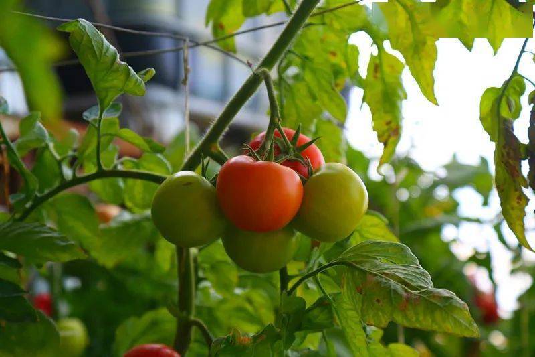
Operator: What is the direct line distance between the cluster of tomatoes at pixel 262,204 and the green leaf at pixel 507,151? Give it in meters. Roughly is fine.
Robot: 0.20 meters
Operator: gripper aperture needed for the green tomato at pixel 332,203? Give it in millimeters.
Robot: Roughly 60 millimeters.
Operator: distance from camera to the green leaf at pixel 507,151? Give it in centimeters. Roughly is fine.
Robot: 74 centimeters, roughly.
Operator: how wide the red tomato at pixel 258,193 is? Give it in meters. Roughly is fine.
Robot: Just about 0.06 meters.
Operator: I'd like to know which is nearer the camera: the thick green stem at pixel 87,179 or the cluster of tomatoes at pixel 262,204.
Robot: The cluster of tomatoes.
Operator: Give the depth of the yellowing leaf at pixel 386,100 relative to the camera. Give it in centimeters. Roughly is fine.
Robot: It's roughly 86 centimeters from the lens.
